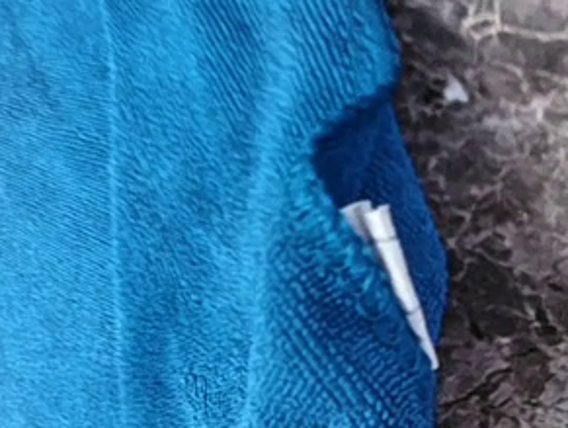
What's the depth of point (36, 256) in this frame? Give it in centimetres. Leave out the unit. 17.0
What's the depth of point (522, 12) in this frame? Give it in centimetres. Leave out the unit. 9.5
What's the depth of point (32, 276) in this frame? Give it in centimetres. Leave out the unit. 17.2
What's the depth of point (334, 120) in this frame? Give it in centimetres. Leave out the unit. 10.4
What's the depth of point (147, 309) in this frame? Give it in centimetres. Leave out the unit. 13.7
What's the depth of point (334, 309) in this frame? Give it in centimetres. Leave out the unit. 9.7
